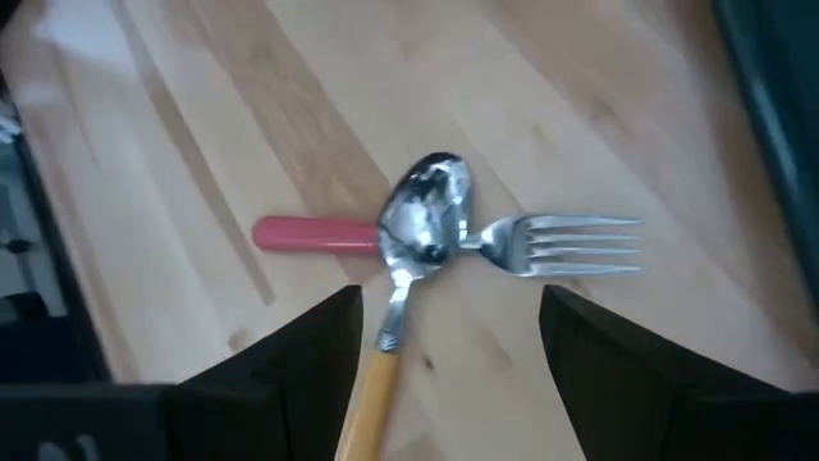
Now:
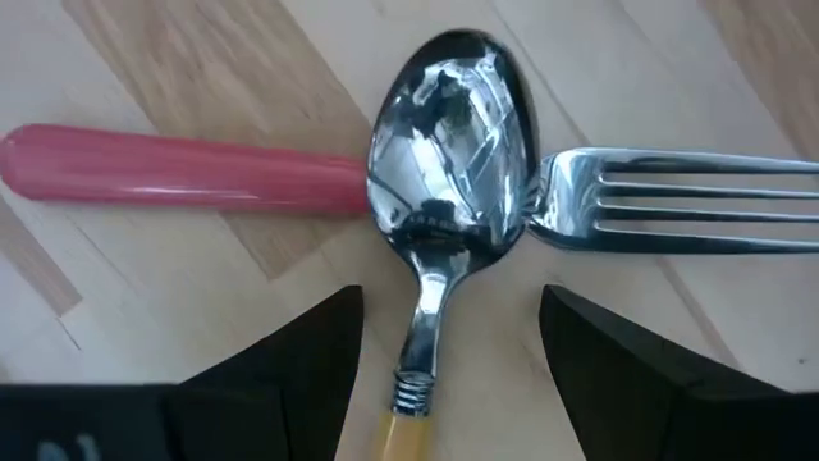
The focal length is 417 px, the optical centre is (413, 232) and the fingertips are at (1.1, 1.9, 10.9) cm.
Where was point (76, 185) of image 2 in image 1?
[279, 243]
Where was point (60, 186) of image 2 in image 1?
[273, 244]
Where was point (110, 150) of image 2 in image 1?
[292, 226]
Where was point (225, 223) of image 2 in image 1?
[338, 260]
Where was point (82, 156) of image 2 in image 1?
[282, 230]
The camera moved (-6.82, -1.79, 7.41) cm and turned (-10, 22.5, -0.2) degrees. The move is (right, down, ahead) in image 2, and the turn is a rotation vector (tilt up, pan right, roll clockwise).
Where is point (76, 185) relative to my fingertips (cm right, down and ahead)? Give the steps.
Same point in image 1: (279, 243)
Lens distortion: small
Corrected for the turn = (279, 243) rotated by (10, -22.5, 0.2) degrees = (55, 161)
Parallax in y = 161 - 185 = -24 px
Pixels from centre = 161 - 232 = -71 px
Depth = (focal length * move down - pixels from centre * move ahead) / parallax = (417 * (-1.79) - (-71) * 7.41) / (-24) = (-746.43 - (-526.11)) / (-24) = -220.32 / (-24) = 9.2 cm
Right of the camera = (x - centre x) * depth / focal length = (76 - 413) * 9.2 / 417 = -7.4 cm
Down from the camera = (y - centre y) * depth / focal length = (185 - 232) * 9.2 / 417 = -1.0 cm
From the fingertips = (right, down, depth) - fingertips = (-7.4, -1.0, 9.2) - (1.1, 1.9, 10.9) = (-8.5, -2.9, -1.7) cm
Between the fingers? no
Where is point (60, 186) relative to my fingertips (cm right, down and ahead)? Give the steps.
Same point in image 1: (273, 244)
Lens distortion: small, but there's too little parallax to triangulate reliably
Depth by eye ≈ 9.6 cm
Right of the camera = (x - centre x) * depth / focal length = (60 - 413) * 9.6 / 417 = -8.1 cm
Down from the camera = (y - centre y) * depth / focal length = (186 - 232) * 9.6 / 417 = -1.1 cm
From the fingertips = (right, down, depth) - fingertips = (-8.1, -1.1, 9.6) - (1.1, 1.9, 10.9) = (-9.2, -3.0, -1.3) cm
Between the fingers? no
